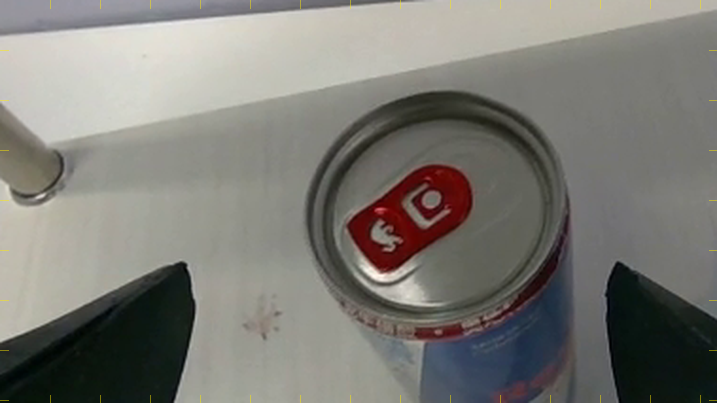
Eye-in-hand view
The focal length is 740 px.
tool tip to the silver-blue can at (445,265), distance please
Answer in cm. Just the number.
1.6
